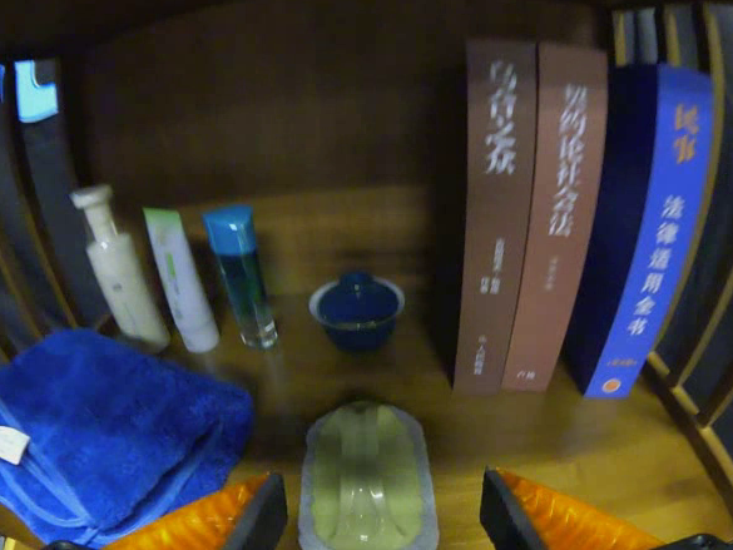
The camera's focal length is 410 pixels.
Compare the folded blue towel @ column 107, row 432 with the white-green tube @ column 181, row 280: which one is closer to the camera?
the folded blue towel

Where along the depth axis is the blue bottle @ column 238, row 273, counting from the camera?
31cm

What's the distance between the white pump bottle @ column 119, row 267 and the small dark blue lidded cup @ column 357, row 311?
21cm

